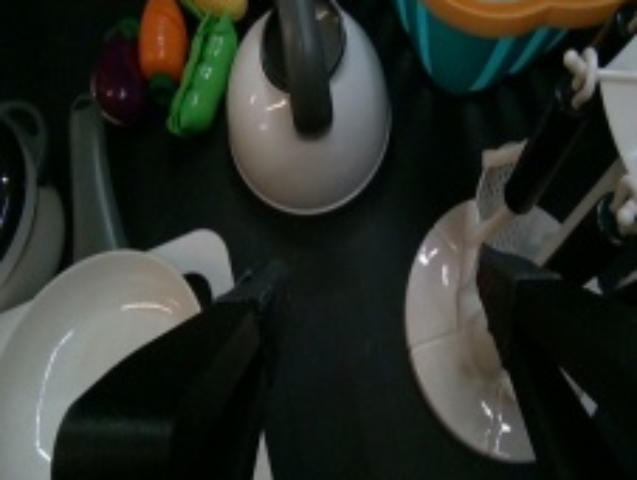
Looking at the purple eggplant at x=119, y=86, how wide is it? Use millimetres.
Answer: 31 millimetres
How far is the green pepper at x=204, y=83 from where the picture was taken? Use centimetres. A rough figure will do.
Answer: 33 centimetres
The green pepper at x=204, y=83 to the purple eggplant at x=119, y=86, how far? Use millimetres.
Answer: 62 millimetres
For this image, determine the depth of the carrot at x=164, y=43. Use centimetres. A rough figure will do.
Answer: 34 centimetres
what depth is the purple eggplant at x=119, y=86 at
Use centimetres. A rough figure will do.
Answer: 32 centimetres
